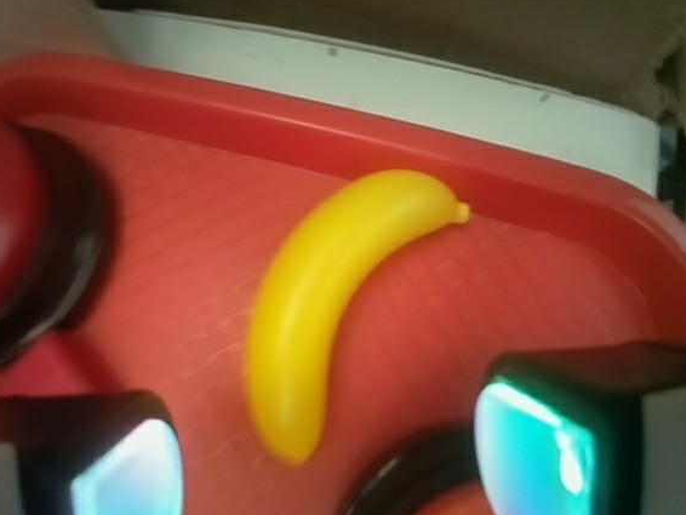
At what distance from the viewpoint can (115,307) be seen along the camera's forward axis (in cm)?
13.0

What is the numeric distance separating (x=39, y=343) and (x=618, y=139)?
21.2cm

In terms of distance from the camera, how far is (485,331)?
0.413ft

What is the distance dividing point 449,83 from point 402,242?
0.08 meters

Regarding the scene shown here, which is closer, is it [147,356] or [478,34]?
[147,356]

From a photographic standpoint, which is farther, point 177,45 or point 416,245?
point 177,45

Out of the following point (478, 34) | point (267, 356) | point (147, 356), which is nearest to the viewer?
point (267, 356)

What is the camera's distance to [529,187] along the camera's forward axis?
12.1 centimetres

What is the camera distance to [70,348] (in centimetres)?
11.6

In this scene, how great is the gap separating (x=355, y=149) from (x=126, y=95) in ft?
0.27

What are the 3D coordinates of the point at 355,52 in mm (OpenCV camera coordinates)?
(5, -82, 160)

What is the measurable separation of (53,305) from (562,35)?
0.20 meters

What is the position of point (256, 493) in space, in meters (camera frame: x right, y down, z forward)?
(-0.026, 0.071, 0.114)

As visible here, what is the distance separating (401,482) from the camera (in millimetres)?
101

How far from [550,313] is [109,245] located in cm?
15.0

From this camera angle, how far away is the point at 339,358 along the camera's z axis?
0.12m

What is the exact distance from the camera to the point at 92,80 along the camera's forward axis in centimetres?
13.1

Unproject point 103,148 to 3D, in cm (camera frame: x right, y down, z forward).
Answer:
(-8.9, -4.1, 14.5)

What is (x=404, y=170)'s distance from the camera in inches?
4.88

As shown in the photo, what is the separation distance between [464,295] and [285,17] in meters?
0.13

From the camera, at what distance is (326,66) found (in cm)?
15.8

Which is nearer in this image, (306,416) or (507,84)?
(306,416)

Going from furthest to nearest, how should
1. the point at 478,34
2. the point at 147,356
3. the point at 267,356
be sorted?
the point at 478,34, the point at 147,356, the point at 267,356
